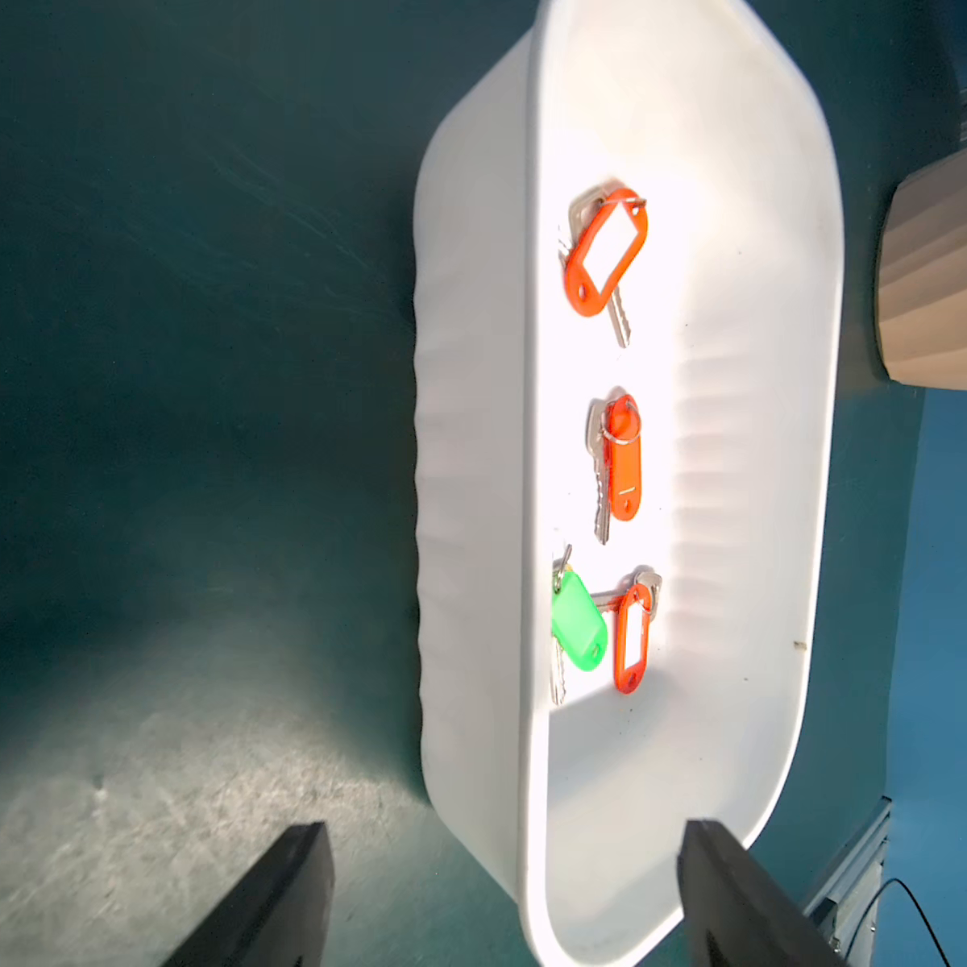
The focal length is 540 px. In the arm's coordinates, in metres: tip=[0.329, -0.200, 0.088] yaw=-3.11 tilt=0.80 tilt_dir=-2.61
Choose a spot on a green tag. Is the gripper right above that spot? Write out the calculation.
Green tag: pixel (578, 626)
Where the gripper would land: (324, 675)
Gap right in the image ≈ 0.096 m
Gap up in the image ≈ -0.007 m (measured parallel to the ground, though from here the point appears above the landing spot)
Image right, in the arm's axes = (cos(yaw), sin(yaw)) = (cos(-3.11), sin(-3.11)) = (-1.000, -0.032)
Image up, in the arm's axes = (-sin(yaw), cos(yaw)) = (0.032, -1.000)
Move = gap right · image right + gap up · image up = 0.096 · (-1.000, -0.032) + (-0.007) · (0.032, -1.000) = (-0.096, 0.004) m
Target = tip + move = (0.329, -0.200) + (-0.096, 0.004) = (0.233, -0.196) m
Length of the move = √((-0.096)² + 0.004²) = 0.096 m
Lined up (within 0.02 m)? 0.096 ≥ 0.02, so no
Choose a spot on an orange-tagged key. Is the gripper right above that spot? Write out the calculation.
Orange-tagged key: pixel (621, 421)
Where the gripper would land: (324, 675)
Gap right in the image ≈ 0.117 m
Gap up in the image ≈ 0.066 m
Image right, in the arm's axes = (cos(yaw), sin(yaw)) = (cos(-3.11), sin(-3.11)) = (-1.000, -0.032)
Image up, in the arm's axes = (-sin(yaw), cos(yaw)) = (0.032, -1.000)
Move = gap right · image right + gap up · image up = 0.117 · (-1.000, -0.032) + 0.066 · (0.032, -1.000) = (-0.115, -0.070) m
Target = tip + move = (0.329, -0.200) + (-0.115, -0.070) = (0.214, -0.270) m
Length of the move = √((-0.115)² + (-0.070)²) = 0.135 m
Lined up (within 0.02 m)? 0.135 ≥ 0.02, so no
